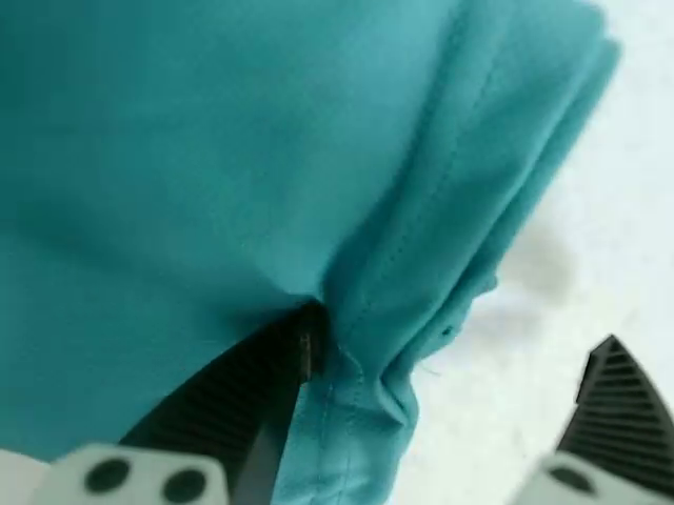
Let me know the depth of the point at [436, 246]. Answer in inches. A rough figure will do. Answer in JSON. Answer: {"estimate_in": 4}
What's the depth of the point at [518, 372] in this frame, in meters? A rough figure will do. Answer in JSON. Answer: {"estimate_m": 0.13}
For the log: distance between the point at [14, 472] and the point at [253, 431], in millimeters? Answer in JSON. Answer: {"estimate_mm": 134}
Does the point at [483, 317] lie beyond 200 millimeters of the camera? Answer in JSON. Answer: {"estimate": false}
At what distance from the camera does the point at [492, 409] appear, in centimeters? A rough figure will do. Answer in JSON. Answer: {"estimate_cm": 14}
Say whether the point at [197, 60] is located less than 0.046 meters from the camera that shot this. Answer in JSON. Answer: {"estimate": false}
